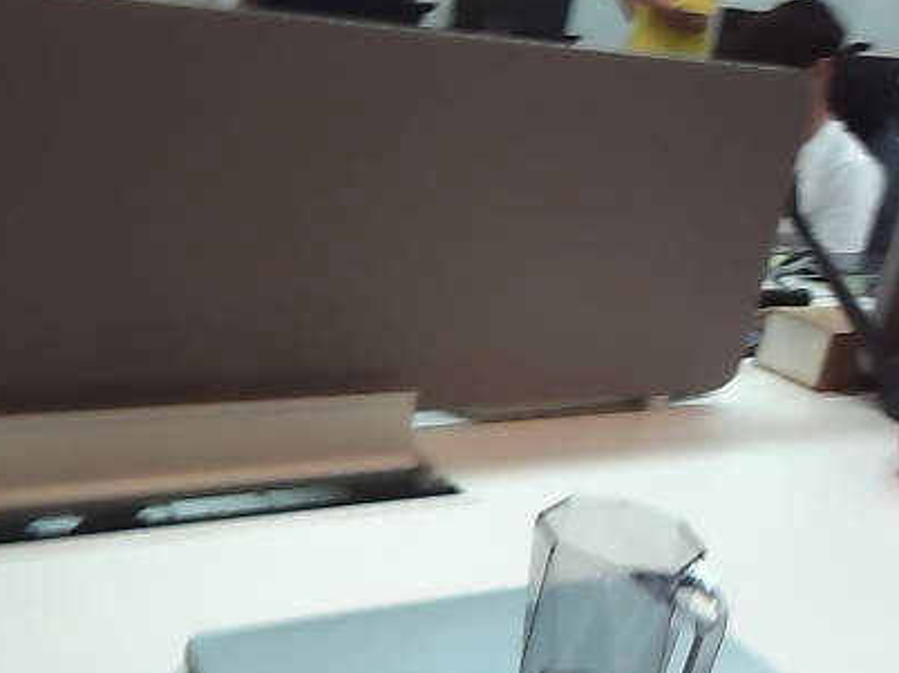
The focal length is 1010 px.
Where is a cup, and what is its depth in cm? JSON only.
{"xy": [625, 627], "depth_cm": 48.3}
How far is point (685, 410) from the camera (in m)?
1.08
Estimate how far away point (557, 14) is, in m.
3.55
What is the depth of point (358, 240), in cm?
82.3
